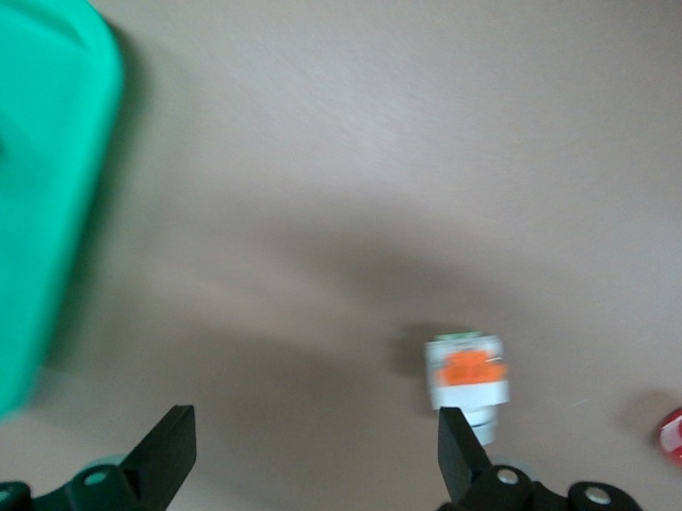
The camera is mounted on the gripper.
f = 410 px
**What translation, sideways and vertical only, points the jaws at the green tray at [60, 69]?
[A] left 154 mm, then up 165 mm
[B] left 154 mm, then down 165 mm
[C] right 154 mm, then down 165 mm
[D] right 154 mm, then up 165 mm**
[A]

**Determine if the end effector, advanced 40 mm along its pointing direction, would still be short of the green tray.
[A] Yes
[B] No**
[A]

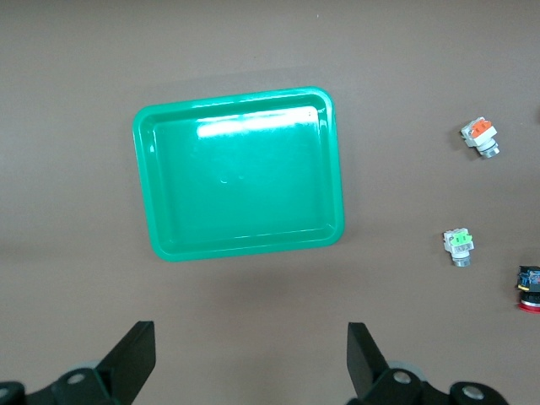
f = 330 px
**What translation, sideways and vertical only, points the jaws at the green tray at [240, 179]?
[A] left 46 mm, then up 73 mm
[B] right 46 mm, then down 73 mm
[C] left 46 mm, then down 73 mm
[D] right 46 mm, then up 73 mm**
[A]

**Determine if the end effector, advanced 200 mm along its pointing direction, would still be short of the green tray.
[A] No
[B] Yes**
[B]

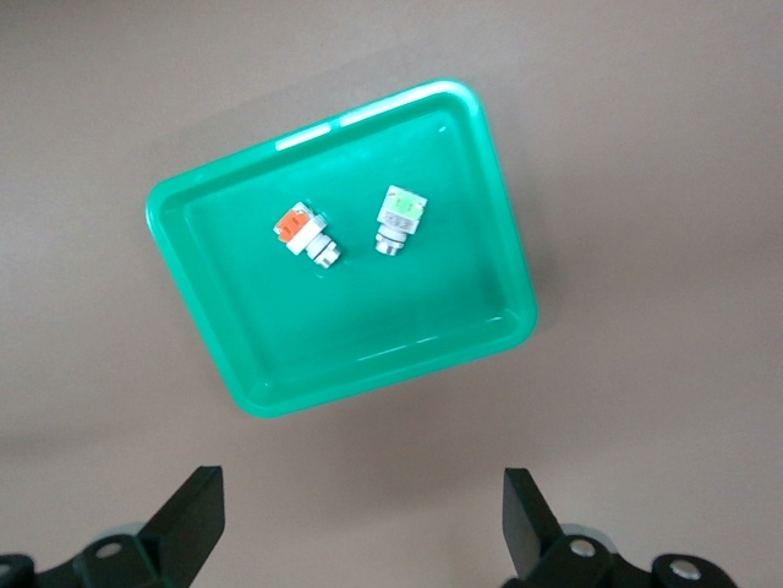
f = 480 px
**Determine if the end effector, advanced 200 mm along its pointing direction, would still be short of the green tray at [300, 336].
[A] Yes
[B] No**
[A]

